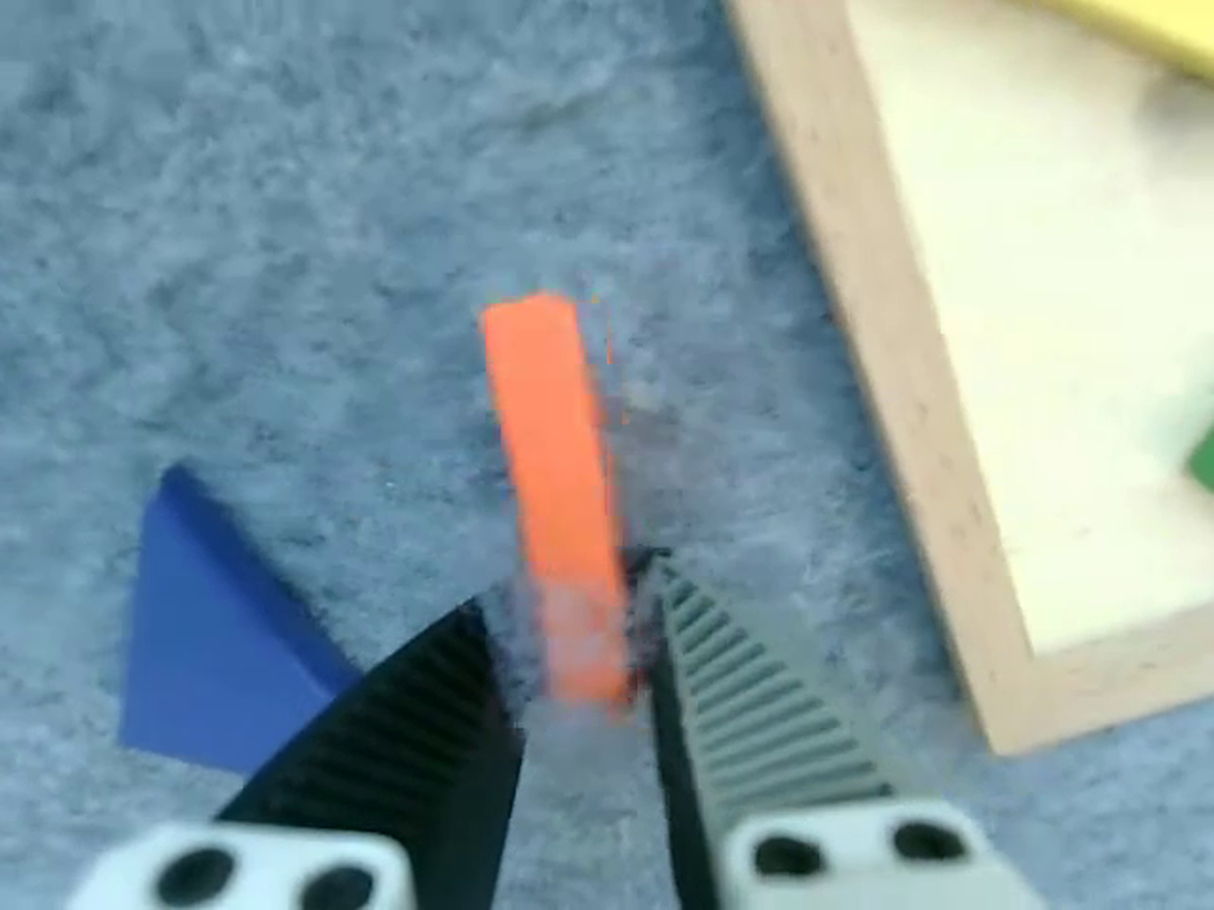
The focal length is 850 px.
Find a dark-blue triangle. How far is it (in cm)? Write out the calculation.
Pixel: (200, 636)
Edge pixels: (123, 696), (274, 567)
Size in pixels = √((274 - 123)² + (696 - 567)²) = 199 px
True size ≈ 2.7 cm
Depth = focal length · true size / size in pixels = 850 · 2.7 / 199 = 11.5 cm
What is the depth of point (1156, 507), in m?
0.110
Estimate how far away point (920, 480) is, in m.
0.100
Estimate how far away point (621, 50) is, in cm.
8.5
